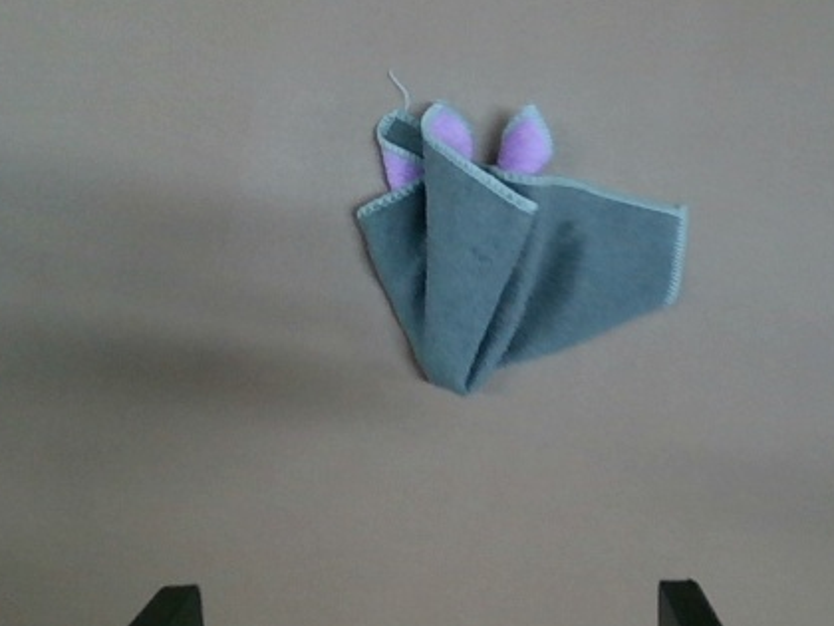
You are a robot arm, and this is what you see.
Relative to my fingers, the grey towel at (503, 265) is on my right.
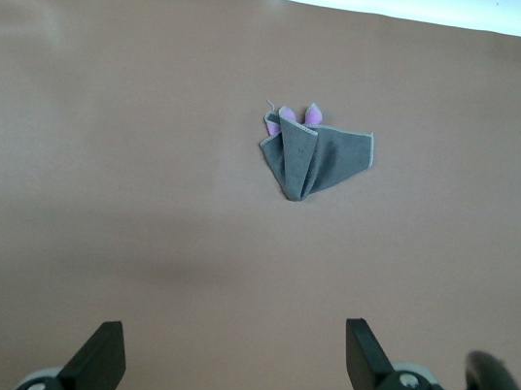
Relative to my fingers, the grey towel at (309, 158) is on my right.
